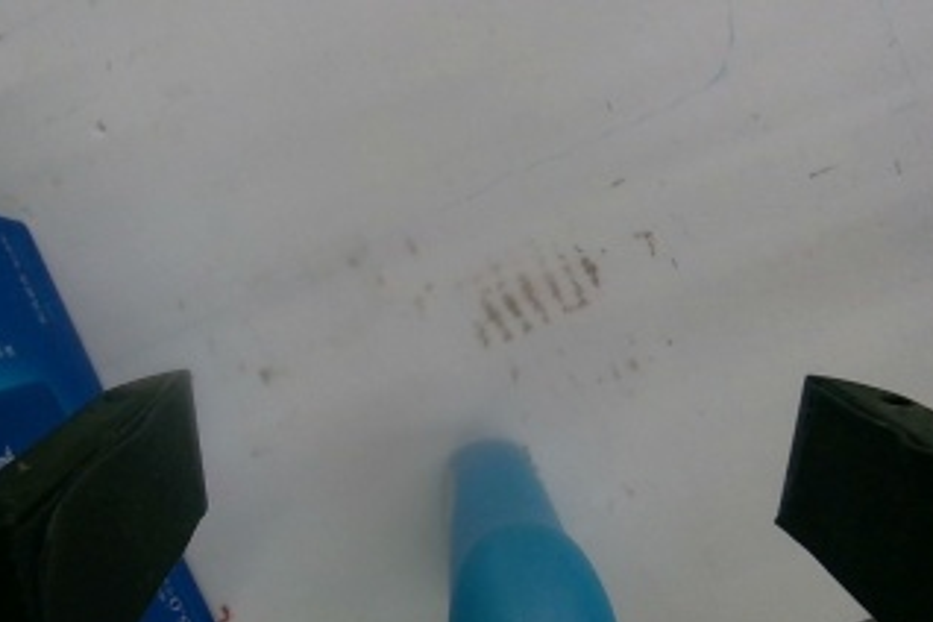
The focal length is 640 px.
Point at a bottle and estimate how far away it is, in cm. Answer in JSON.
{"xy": [529, 588], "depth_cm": 19.2}
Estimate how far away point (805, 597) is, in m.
0.350
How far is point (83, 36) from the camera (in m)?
0.328
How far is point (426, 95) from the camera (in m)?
0.329
